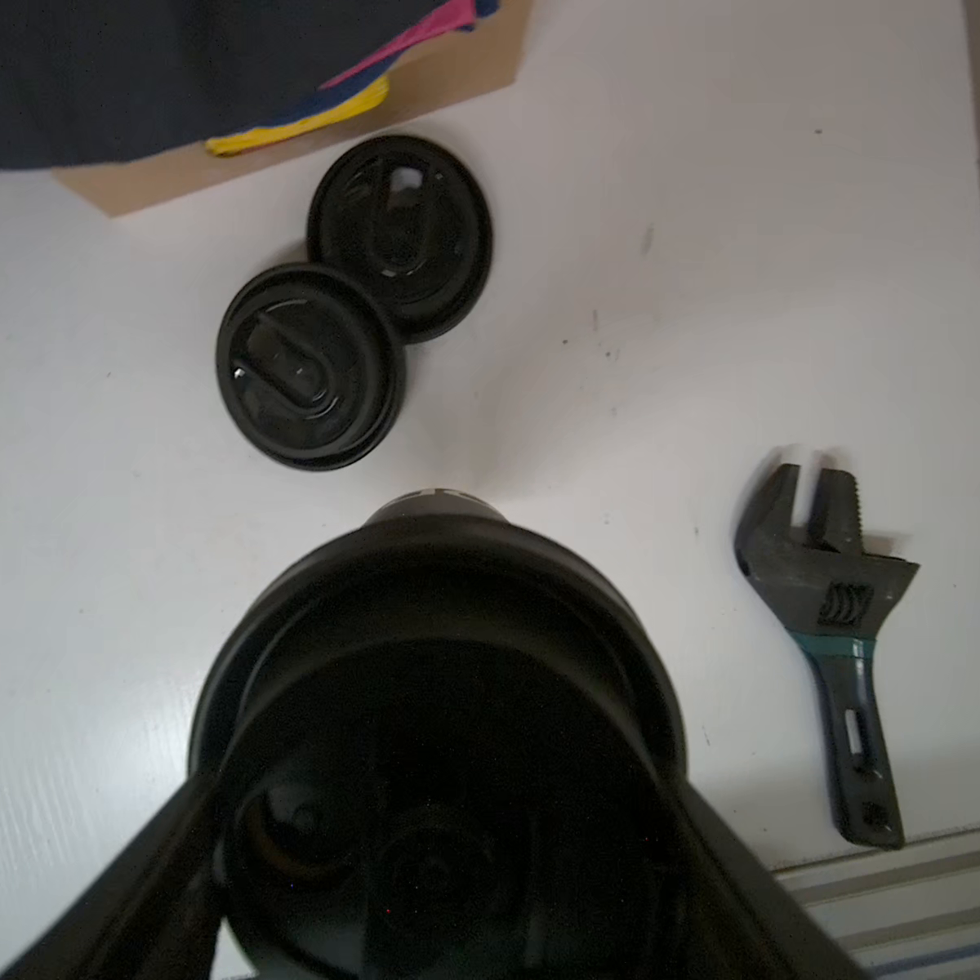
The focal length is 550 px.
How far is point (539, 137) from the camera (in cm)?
26.4
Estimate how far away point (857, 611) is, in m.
0.27
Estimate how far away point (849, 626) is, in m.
0.27
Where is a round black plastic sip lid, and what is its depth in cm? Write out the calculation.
Pixel: (398, 212)
Edge pixels: (333, 164), (480, 292)
Size in the image = √((480 − 333)² + (292 − 164)²) = 195 px
Physical size ≈ 8.5 cm
Depth = focal length × physical size / size in the image = 550 × 8.5 / 195 = 24.0 cm
